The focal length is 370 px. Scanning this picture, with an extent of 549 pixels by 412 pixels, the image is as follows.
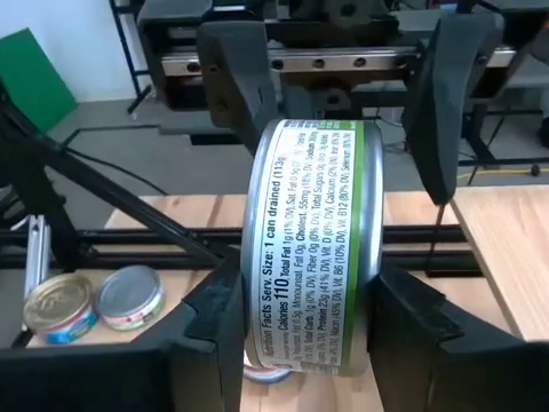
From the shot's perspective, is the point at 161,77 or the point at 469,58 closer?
the point at 469,58

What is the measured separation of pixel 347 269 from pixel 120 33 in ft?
11.524

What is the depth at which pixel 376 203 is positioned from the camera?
0.091 m

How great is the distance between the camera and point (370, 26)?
6.64 inches

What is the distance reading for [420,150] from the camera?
162 mm

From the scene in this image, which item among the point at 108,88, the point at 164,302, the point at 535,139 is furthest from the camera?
the point at 108,88

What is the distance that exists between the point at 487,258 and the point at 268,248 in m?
0.313

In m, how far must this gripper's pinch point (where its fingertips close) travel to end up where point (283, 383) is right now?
0.343

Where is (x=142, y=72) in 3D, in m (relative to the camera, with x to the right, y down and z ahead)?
(-1.164, -1.174, 3.249)

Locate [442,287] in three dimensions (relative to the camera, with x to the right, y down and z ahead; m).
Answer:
(0.222, 0.108, 0.489)

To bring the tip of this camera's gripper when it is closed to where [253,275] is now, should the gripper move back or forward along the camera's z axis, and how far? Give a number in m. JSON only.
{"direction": "back", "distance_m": 0.017}

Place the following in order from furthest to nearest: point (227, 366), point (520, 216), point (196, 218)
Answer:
point (196, 218)
point (520, 216)
point (227, 366)

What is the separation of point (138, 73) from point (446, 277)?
3309 millimetres

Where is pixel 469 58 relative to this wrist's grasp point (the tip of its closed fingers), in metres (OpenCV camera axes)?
(0.070, -0.079, 0.043)

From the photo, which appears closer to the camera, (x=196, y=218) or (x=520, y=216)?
(x=520, y=216)

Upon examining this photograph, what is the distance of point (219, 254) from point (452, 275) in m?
0.325

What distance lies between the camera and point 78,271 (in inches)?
22.13

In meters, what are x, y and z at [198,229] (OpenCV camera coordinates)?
(-0.124, 0.038, 0.603)

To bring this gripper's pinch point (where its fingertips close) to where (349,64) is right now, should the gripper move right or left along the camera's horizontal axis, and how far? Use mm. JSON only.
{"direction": "right", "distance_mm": 25}

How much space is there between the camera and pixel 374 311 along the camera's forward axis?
0.088 meters

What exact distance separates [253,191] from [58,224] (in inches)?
20.32

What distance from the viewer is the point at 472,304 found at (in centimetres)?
46.3

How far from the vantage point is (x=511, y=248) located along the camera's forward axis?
1.115 feet

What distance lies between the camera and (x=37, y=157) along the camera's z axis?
17.39 inches

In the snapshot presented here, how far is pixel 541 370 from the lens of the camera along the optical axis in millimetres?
40

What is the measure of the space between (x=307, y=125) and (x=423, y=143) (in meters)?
0.075

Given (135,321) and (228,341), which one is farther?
(135,321)
